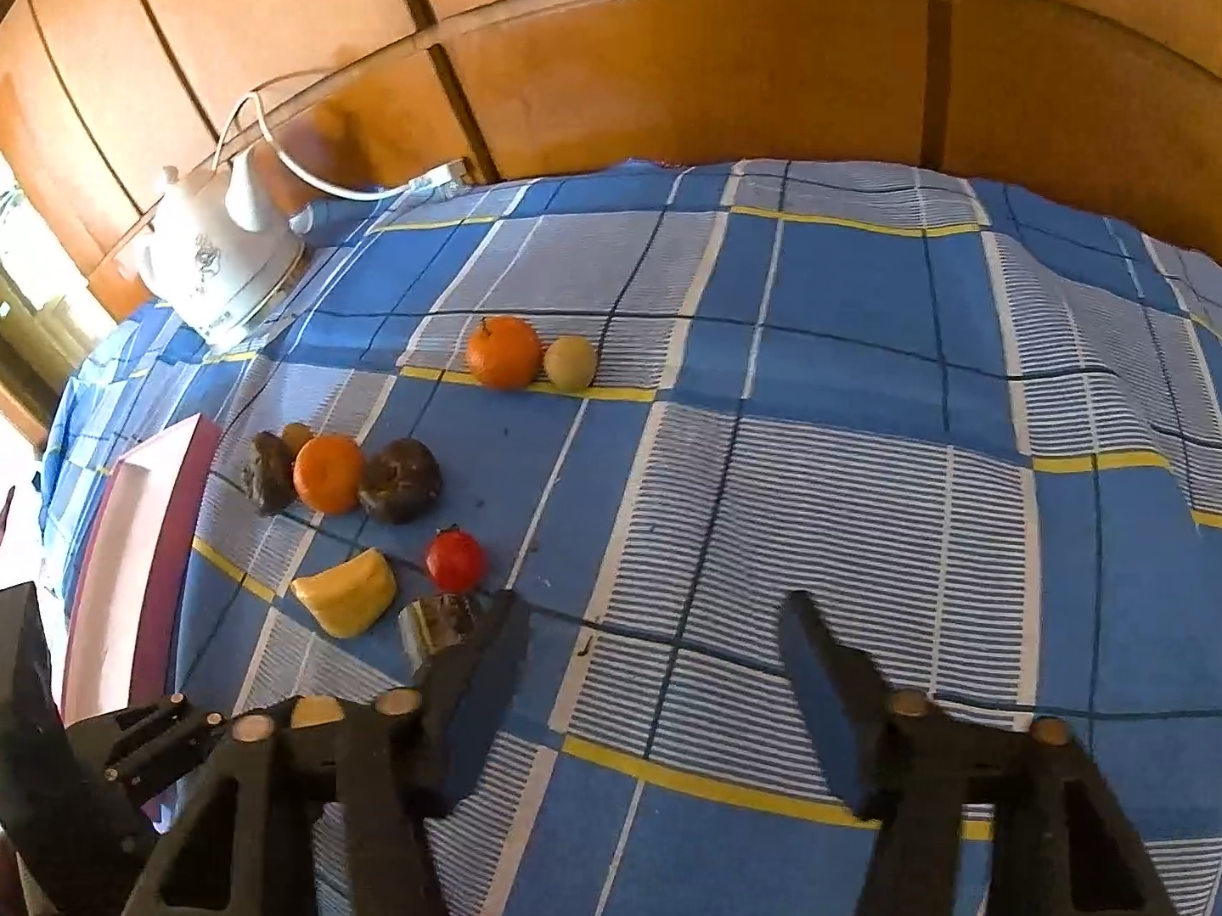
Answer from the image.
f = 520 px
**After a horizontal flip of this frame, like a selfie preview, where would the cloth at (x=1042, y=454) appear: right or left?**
left

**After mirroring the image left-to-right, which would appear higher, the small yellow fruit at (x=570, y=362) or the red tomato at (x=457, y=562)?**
the small yellow fruit

